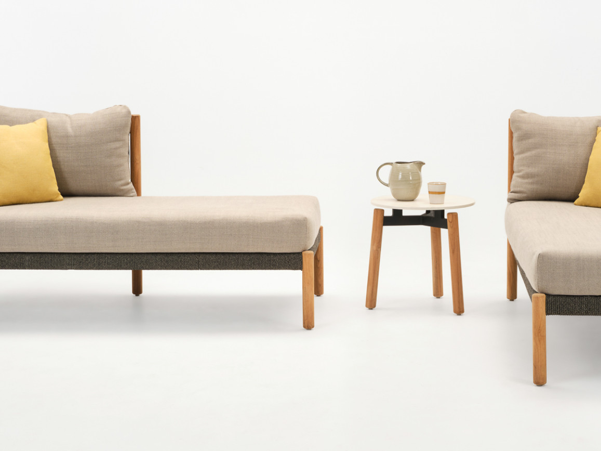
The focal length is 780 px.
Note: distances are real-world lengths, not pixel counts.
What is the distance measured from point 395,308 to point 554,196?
0.91 meters

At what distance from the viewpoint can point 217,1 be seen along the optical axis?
5114 millimetres

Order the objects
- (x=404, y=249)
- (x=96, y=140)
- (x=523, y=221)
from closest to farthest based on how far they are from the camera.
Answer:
(x=523, y=221) < (x=96, y=140) < (x=404, y=249)

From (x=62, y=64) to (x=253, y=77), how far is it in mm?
1250

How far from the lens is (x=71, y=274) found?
4254 mm

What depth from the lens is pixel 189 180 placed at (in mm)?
5139

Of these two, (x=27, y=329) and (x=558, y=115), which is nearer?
(x=27, y=329)

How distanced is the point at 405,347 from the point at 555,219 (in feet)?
2.52

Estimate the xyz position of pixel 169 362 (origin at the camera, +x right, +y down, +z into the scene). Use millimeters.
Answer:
(-451, 472, 2762)

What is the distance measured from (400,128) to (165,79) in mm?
1561

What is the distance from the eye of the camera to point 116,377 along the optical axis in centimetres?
261

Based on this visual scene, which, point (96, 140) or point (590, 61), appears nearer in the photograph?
point (96, 140)

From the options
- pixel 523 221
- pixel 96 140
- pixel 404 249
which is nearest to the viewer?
pixel 523 221

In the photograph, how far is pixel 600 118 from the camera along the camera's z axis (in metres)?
3.54

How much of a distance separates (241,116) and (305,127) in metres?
0.43

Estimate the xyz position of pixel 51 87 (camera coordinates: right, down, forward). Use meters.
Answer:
(-1.61, -0.90, 5.18)

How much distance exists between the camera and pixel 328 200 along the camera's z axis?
200 inches

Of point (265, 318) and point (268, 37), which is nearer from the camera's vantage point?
point (265, 318)

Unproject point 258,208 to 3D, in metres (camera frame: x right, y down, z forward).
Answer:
(-0.17, -0.07, 3.21)

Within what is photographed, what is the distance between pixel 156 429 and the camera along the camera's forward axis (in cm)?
218

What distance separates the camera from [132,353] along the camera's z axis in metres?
2.88

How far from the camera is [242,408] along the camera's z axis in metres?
2.31

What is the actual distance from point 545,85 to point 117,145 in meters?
2.72
